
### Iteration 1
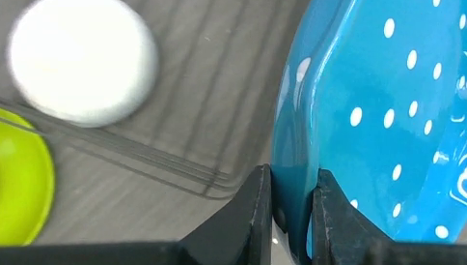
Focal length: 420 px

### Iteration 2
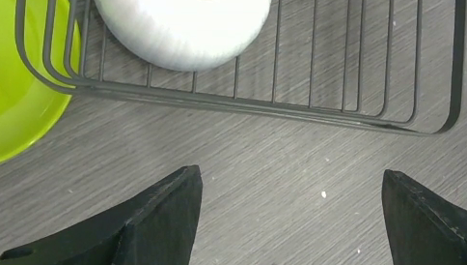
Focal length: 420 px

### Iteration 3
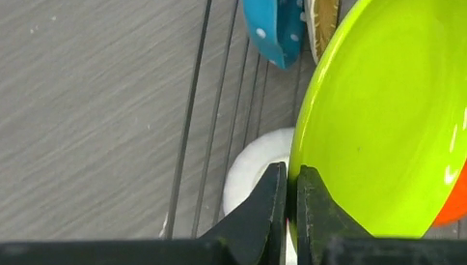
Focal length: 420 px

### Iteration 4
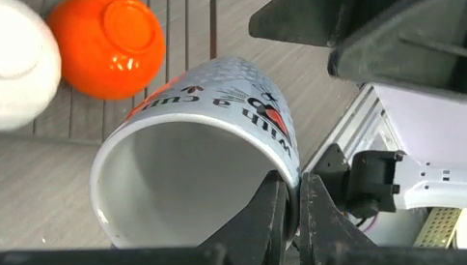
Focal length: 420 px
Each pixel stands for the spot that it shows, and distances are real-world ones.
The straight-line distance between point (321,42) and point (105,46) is 20.2 cm.
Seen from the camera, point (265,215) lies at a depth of 9.6 cm.
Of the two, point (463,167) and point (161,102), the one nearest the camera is point (161,102).
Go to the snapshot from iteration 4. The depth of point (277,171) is 13.1 cm.
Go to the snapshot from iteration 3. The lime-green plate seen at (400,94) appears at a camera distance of 17.5 cm.
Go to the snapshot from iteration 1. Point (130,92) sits 35.6 cm from the camera.
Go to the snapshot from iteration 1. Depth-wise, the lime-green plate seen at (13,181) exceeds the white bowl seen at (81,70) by 6.9 cm.
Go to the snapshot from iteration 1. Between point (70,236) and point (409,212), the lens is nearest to point (409,212).
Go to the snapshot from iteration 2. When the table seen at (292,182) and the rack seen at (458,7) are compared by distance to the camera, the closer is the table.
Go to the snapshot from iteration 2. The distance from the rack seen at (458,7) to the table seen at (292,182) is 25.5 cm.
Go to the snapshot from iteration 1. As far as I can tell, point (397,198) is 19.9 cm from the camera.
